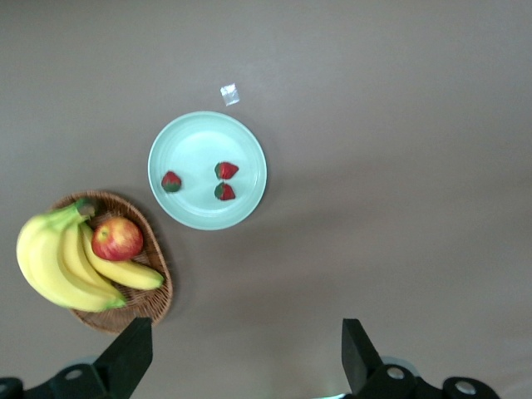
Input: How far left or right should I steer the arm to line up with the strawberry near column 224, row 169?
Output: 6.3 cm to the left
Input: How far left or right should I steer the arm to line up with the mint-green plate near column 198, row 140?
Output: 10.9 cm to the left
Input: Which one, up or down in the camera frame, makes the tool point straight at the mint-green plate near column 198, row 140?
Output: up
Input: How far does the camera sit from the strawberry near column 224, row 169?
Output: 53.5 cm
Input: How far is the mint-green plate near column 198, row 140 beyond where the jaws currently end, along the gripper axis?
Output: 39.3 cm
Input: How much up or down, in tool terms, separates the jaws' aim from the strawberry near column 224, row 169?
Output: 8.4 cm up
